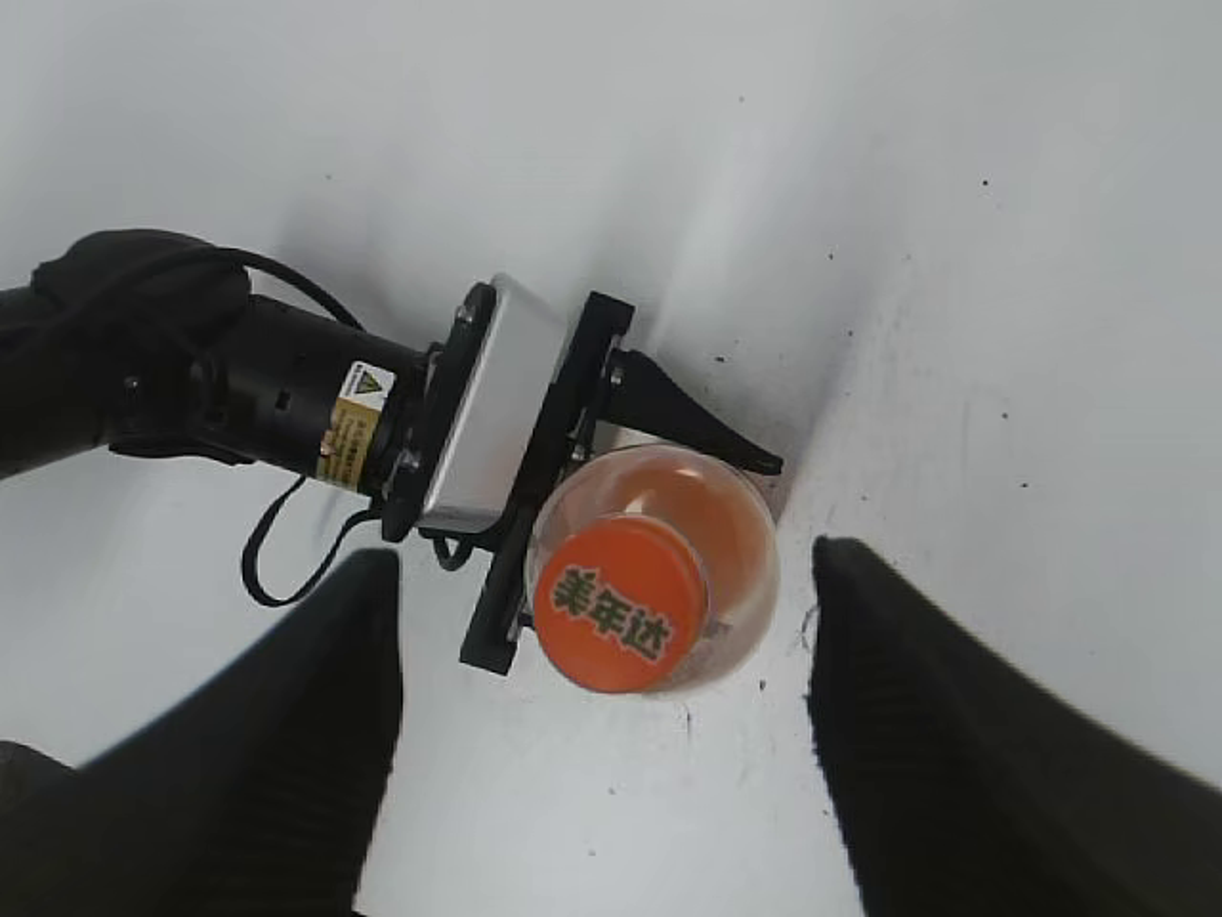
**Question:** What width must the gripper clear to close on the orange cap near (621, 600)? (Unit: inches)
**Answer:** 1.3 inches.

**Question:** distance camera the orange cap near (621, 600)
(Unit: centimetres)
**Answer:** 16.9 centimetres.

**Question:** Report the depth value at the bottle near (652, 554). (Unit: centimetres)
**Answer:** 17.0 centimetres.

